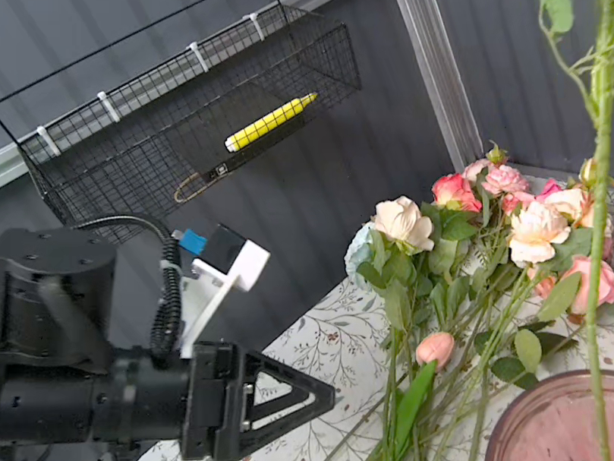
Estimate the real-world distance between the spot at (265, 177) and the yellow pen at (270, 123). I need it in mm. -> 189 mm
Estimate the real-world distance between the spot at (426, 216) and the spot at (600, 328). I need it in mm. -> 268 mm
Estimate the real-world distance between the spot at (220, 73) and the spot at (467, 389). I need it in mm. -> 487 mm
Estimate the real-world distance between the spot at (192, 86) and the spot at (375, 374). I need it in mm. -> 417 mm
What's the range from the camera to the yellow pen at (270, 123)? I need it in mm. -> 601 mm
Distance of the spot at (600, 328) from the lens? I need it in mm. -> 509 mm
